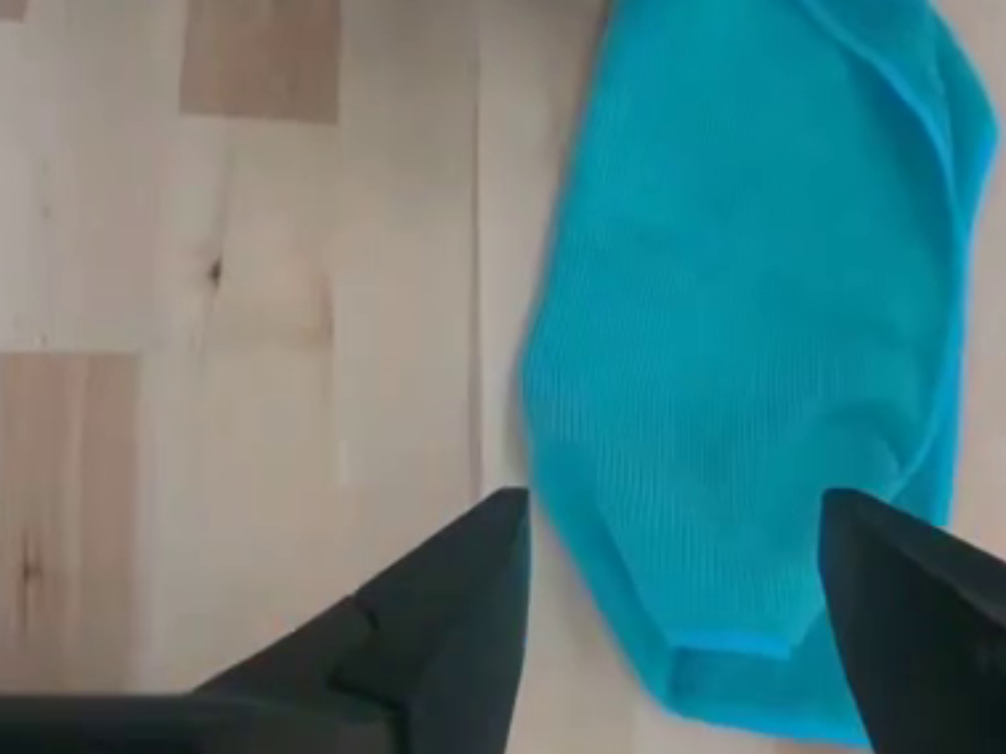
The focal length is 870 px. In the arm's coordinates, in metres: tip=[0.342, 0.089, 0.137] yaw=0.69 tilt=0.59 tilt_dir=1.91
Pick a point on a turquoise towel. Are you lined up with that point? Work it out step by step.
Turquoise towel: pixel (747, 338)
Spot straight below the gripper: (516, 531)
Offset right in the image ≈ 0.074 m
Offset up in the image ≈ 0.062 m
Image right, in the arm's axes = (cos(yaw), sin(yaw)) = (cos(0.69), sin(0.69)) = (0.771, 0.637)
Image up, in the arm's axes = (-sin(yaw), cos(yaw)) = (-0.637, 0.771)
Move = offset right * image right + offset up * image up = 0.074 * (0.771, 0.637) + 0.062 * (-0.637, 0.771) = (0.018, 0.095) m
Goal = tip + move = (0.342, 0.089) + (0.018, 0.095) = (0.360, 0.184) m
Distance to move = sqrt(0.018^2 + 0.095^2) = 0.097 m
Lined up (within 0.02 m)? 0.097 >= 0.02, so no
